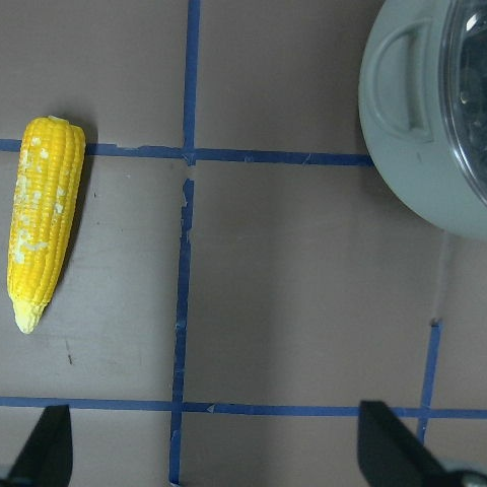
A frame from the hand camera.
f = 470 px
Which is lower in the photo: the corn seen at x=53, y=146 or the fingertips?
In the photo, the fingertips appear lower than the corn seen at x=53, y=146.
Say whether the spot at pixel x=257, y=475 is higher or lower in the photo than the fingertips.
In the photo, the spot at pixel x=257, y=475 appears lower than the fingertips.
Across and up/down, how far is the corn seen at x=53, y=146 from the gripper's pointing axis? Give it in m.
Go 0.106 metres to the left and 0.109 metres up.
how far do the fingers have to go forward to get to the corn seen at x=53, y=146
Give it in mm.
Still 210 millimetres.
